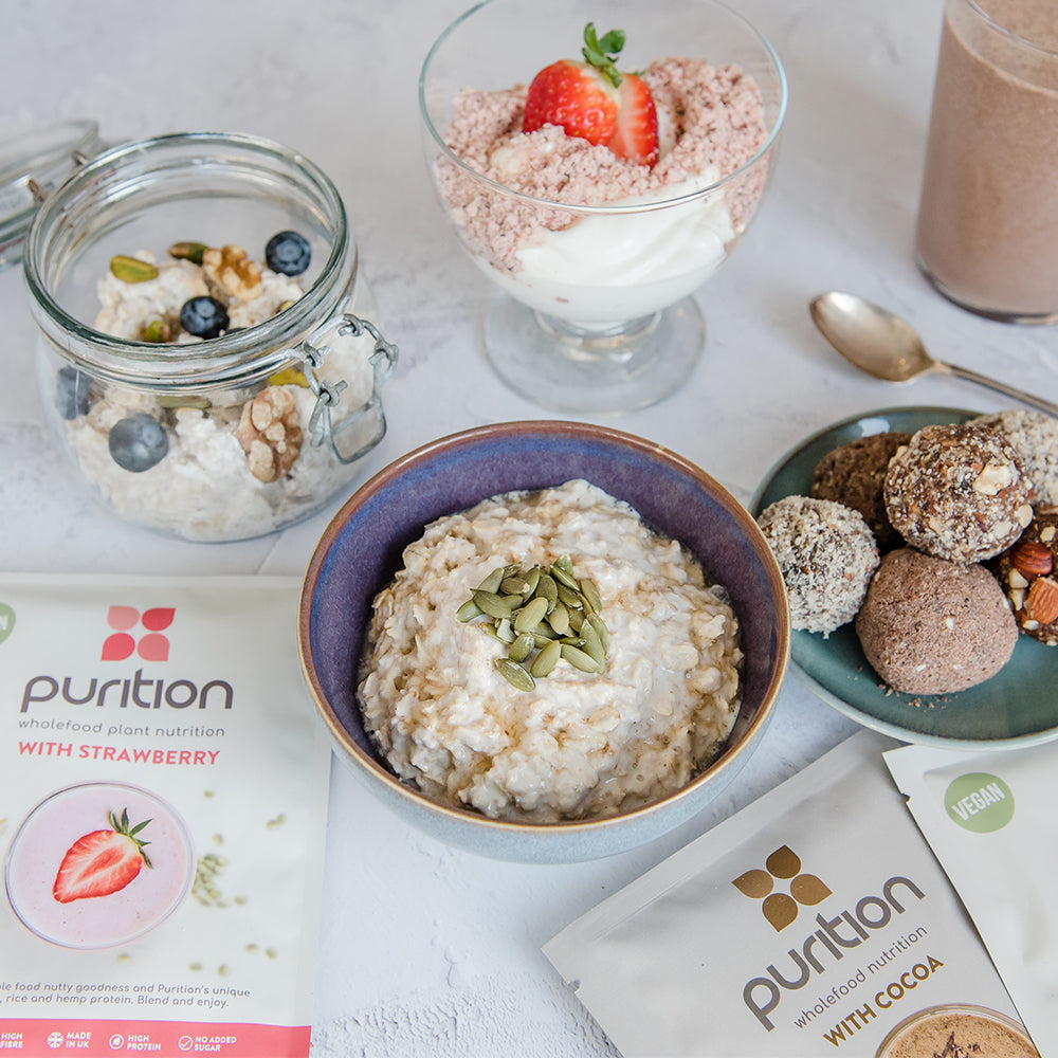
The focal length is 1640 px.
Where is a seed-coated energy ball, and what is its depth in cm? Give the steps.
Position in the image: (959, 492)
Endpoints: (889, 468), (1032, 518)
Apparent size = sqrt((1032 - 889)**2 + (518 - 468)**2) = 151 px
Actual size ~ 4.1 cm
Distance = focal length * actual size / apparent size = 1640 * 4.1 / 151 = 44.5 cm
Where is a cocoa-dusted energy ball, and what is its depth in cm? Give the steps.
Position in the image: (934, 623)
Endpoints: (864, 602), (1013, 649)
Apparent size = sqrt((1013 - 864)**2 + (649 - 602)**2) = 156 px
Actual size ~ 4.2 cm
Distance = focal length * actual size / apparent size = 1640 * 4.2 / 156 = 44.2 cm
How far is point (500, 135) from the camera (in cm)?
50.5
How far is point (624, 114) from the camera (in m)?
0.49
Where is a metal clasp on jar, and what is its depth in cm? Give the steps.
Position in the image: (335, 388)
Endpoints: (345, 462), (347, 312)
Apparent size = sqrt((347 - 345)**2 + (462 - 312)**2) = 150 px
Actual size ~ 4.3 cm
Distance = focal length * actual size / apparent size = 1640 * 4.3 / 150 = 47.0 cm
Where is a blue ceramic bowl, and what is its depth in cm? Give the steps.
Position in the image: (506, 471)
Endpoints: (303, 606), (785, 606)
Apparent size = 785 - 303 = 482 px
Actual size ~ 13.1 cm
Distance = focal length * actual size / apparent size = 1640 * 13.1 / 482 = 44.6 cm
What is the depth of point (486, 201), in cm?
47.7
